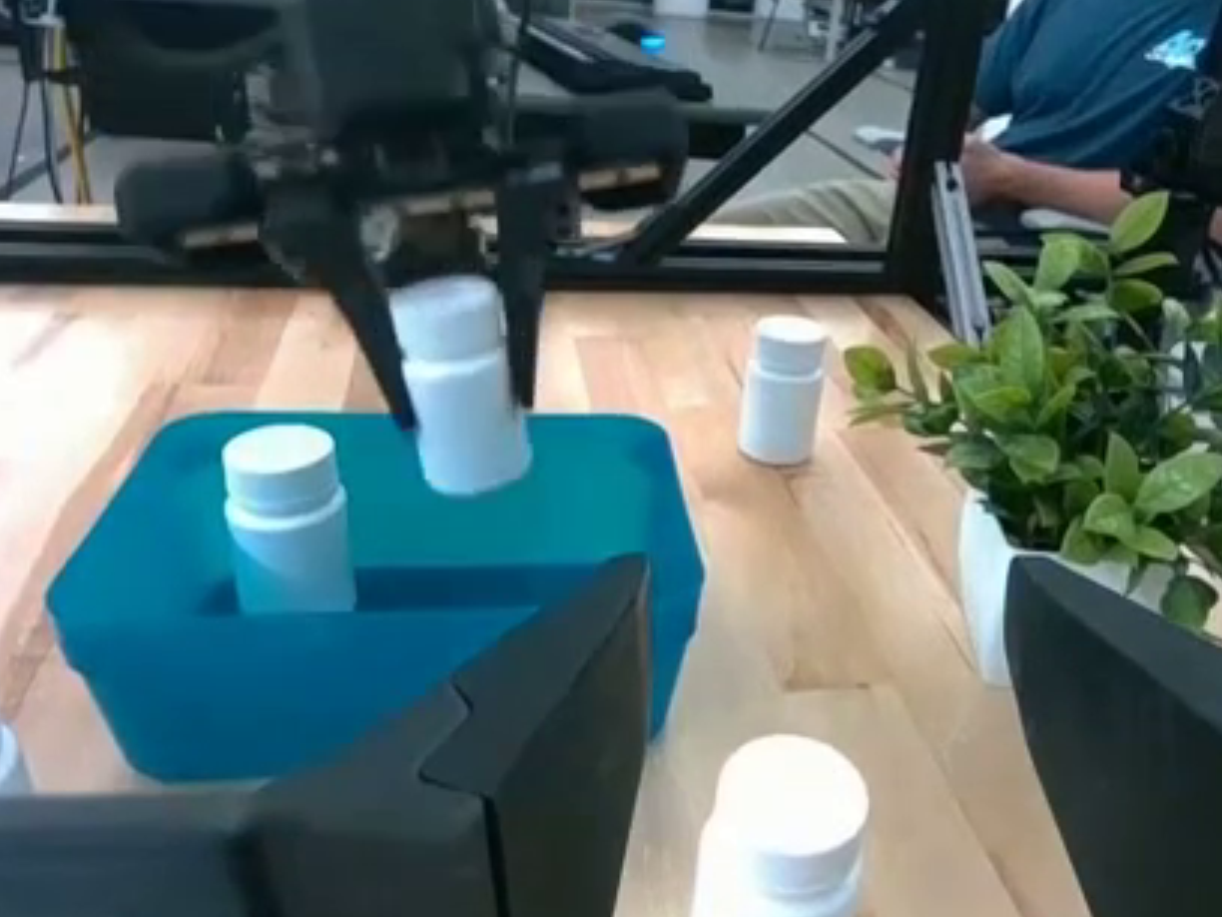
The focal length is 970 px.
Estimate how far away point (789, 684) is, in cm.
36.5
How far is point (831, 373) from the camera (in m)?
0.627
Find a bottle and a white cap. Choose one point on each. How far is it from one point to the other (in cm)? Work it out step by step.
Bottle: pixel (780, 852), depth ≈ 21.5 cm
White cap: pixel (792, 795), depth ≈ 22.7 cm
Difference in the image plane ≈ 0.9 cm
Depth difference = 22.7 − 21.5 = 1.2 cm
Total distance = √(difference in the image plane² + depth difference²) = √(0.9² + 1.2²) = 1.5 cm
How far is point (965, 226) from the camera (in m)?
0.721
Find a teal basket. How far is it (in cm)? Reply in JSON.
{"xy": [241, 693], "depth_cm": 28.5}
